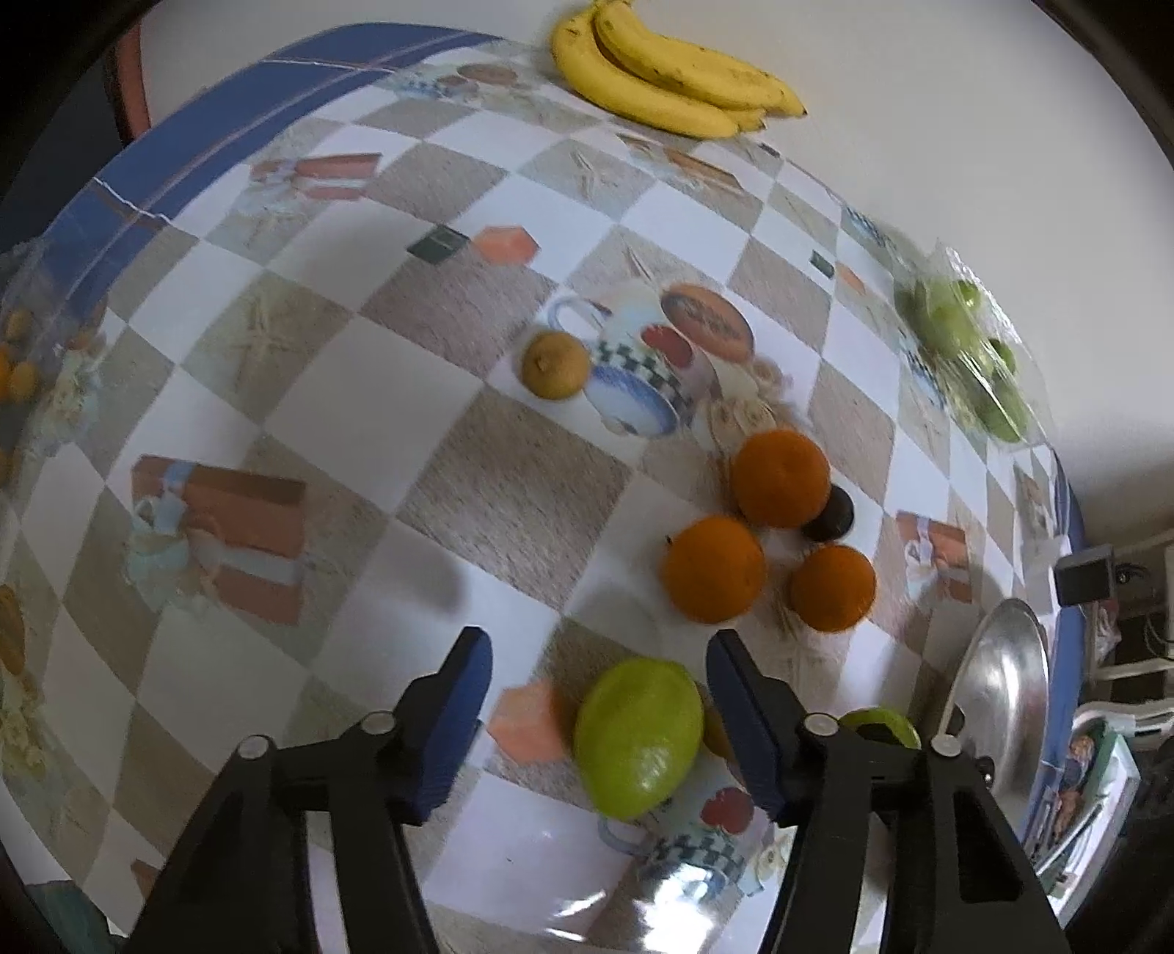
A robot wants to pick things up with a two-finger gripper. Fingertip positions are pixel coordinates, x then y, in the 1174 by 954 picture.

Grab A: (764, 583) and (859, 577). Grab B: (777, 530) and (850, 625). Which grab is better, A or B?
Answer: A

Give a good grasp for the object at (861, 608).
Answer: [[810, 526], [822, 656]]

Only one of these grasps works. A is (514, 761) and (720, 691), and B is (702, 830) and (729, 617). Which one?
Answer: A

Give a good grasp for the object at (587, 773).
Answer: [[612, 840], [635, 610]]

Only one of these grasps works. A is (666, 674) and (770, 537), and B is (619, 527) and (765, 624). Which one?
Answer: B

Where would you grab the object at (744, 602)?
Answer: [[682, 496], [714, 651]]

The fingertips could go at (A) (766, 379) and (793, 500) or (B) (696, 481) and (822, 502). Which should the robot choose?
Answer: B

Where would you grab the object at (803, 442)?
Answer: [[749, 421], [784, 555]]

